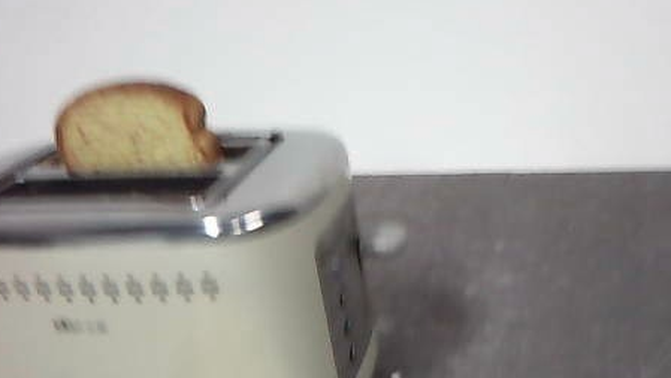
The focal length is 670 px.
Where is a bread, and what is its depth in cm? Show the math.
Location: (123, 129)
Opposite edges: (55, 130), (203, 126)
Apparent size = √((203 - 55)² + (130 - 126)²) = 148 px
Actual size ≈ 9.2 cm
Distance = focal length × actual size / apparent size = 670 × 9.2 / 148 = 41.6 cm
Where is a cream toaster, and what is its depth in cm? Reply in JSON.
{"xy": [156, 318], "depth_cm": 35.2}
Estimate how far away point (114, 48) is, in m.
0.80
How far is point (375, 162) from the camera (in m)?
0.83
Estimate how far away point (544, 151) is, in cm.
78.5
